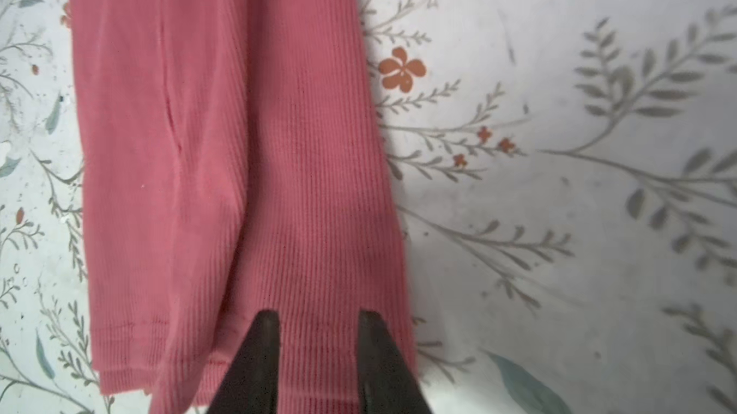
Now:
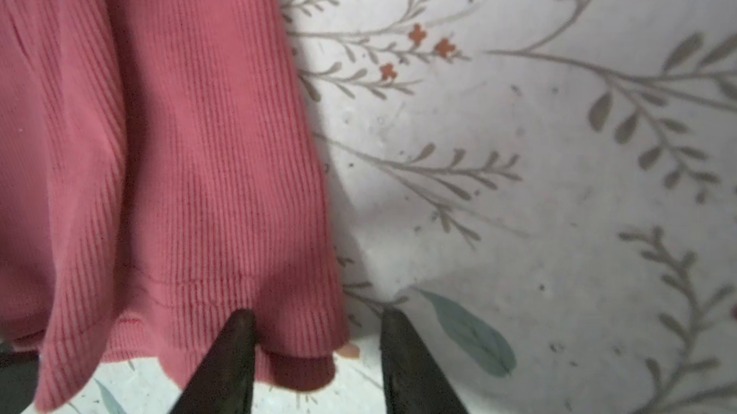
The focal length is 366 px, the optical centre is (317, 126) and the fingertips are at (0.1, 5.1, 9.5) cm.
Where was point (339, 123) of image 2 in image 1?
[417, 198]
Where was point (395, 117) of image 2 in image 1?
[465, 196]
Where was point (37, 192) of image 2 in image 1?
[145, 239]
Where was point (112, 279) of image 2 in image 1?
[217, 316]
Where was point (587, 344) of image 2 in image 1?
out of view
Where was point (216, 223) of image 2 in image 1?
[304, 275]
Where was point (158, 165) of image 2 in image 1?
[263, 221]
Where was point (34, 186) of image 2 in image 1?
[143, 234]
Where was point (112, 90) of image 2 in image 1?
[243, 159]
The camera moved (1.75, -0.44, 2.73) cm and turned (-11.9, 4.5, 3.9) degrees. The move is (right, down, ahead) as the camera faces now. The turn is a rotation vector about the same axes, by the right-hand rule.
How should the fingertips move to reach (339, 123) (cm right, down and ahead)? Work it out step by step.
Same point in image 1: (417, 198)
Lens distortion: small
Corrected for the turn = (417, 198) rotated by (11.9, -4.5, -3.9) degrees = (387, 115)
Disparity in x = 387 - 339 = 48 px
Pixels from centre = 387 - 317 = 70 px
Depth = (focal length * move right - pixels from centre * move ahead) / disparity = (366 * 1.75 - 70 * 2.73) / 48 = (640.5 - 191.1) / 48 = 449.4 / 48 = 9.4 cm
Right of the camera = (x - centre x) * depth / focal length = (339 - 317) * 9.4 / 366 = 0.6 cm
Down from the camera = (y - centre y) * depth / focal length = (123 - 126) * 9.4 / 366 = -0.1 cm
From the fingertips = (right, down, depth) - fingertips = (0.6, -0.1, 9.4) - (0.1, 5.1, 9.5) = (0.5, -5.2, -0.1) cm
Between the fingers? no
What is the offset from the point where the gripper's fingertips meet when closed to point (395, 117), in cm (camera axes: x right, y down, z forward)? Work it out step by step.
Same point in image 1: (465, 196)
Lens distortion: small
Corrected for the turn = (465, 196) rotated by (11.9, -4.5, -3.9) degrees = (432, 110)
Disparity in x = 432 - 395 = 37 px
Pixels from centre = 432 - 317 = 115 px
Depth = (focal length * move right - pixels from centre * move ahead) / disparity = (366 * 1.75 - 115 * 2.73) / 37 = (640.5 - 313.95) / 37 = 326.55 / 37 = 8.8 cm
Right of the camera = (x - centre x) * depth / focal length = (395 - 317) * 8.8 / 366 = 1.9 cm
Down from the camera = (y - centre y) * depth / focal length = (117 - 126) * 8.8 / 366 = -0.2 cm
From the fingertips = (right, down, depth) - fingertips = (1.9, -0.2, 8.8) - (0.1, 5.1, 9.5) = (1.8, -5.3, -0.7) cm
Between the fingers? no
